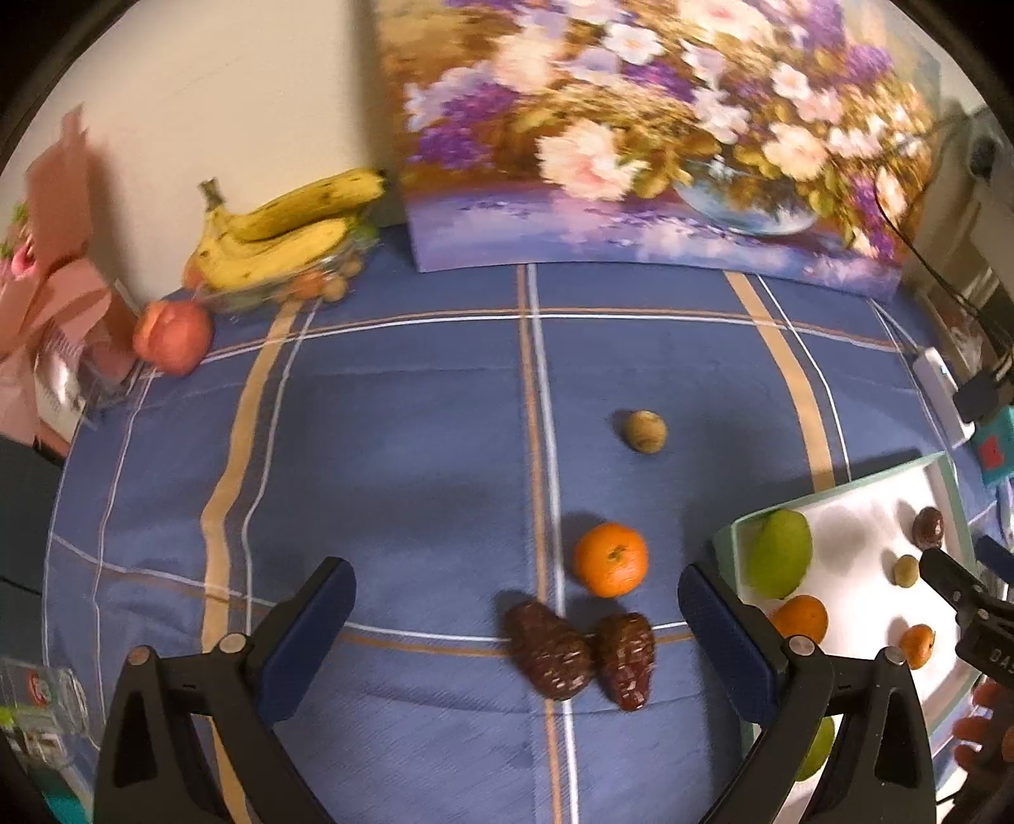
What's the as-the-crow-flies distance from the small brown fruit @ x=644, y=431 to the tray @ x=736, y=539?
~82 mm
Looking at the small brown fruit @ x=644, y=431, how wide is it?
~26 mm
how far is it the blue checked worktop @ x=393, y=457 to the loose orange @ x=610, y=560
~144 mm
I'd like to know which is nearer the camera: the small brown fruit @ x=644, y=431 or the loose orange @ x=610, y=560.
The loose orange
